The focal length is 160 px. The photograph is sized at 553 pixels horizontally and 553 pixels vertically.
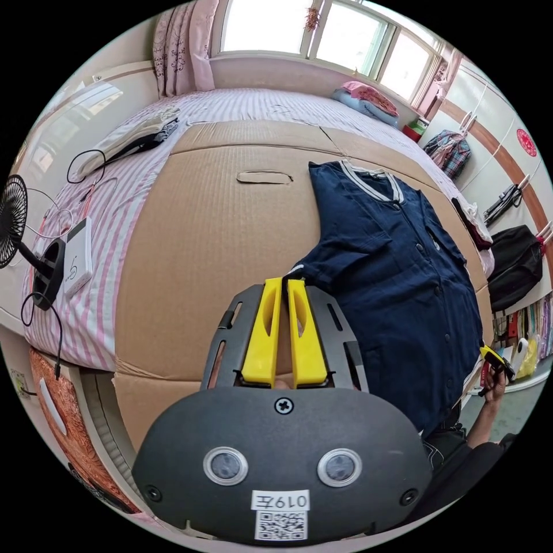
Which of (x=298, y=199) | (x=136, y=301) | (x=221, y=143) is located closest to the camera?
(x=136, y=301)

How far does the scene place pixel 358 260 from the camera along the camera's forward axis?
28.3cm

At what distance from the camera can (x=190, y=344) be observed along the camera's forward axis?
21.4cm

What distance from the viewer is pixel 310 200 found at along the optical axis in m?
0.351

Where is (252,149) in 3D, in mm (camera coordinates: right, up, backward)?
(-83, 419, -414)

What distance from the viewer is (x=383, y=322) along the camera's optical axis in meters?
0.253

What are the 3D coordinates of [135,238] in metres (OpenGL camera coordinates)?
(-0.312, 0.093, -0.263)

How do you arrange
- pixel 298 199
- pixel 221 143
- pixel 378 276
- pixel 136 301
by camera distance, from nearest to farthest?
1. pixel 136 301
2. pixel 378 276
3. pixel 298 199
4. pixel 221 143

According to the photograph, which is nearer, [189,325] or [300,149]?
[189,325]

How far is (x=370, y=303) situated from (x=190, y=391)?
33.0 centimetres

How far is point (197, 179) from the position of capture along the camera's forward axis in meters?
0.337

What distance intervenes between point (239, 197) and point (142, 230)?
0.230 meters

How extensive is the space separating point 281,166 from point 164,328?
1.557 feet

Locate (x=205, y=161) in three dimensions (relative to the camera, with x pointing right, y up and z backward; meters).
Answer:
(-0.214, 0.349, -0.370)

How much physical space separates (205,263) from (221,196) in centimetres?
16.8

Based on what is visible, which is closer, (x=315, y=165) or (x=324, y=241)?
(x=324, y=241)

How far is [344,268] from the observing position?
0.259 m

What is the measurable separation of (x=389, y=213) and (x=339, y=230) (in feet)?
0.713

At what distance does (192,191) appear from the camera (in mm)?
320

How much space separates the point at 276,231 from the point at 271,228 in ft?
0.036

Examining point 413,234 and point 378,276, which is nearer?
point 378,276

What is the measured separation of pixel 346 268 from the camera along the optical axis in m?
0.264

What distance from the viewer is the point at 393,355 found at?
0.753 feet
